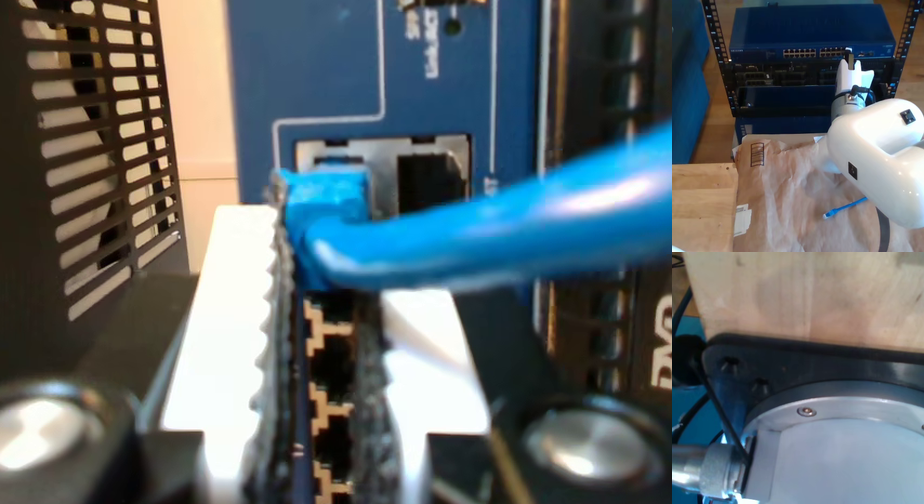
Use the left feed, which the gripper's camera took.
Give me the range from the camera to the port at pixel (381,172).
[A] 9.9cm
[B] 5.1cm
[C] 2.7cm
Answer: A
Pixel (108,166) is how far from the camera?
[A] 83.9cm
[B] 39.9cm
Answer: B
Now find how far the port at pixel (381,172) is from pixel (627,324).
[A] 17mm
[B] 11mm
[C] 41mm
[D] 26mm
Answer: C
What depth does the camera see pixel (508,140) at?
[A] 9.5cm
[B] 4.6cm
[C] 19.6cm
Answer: A
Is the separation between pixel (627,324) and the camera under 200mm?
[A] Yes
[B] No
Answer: A
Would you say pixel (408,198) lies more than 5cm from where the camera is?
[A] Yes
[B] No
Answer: A
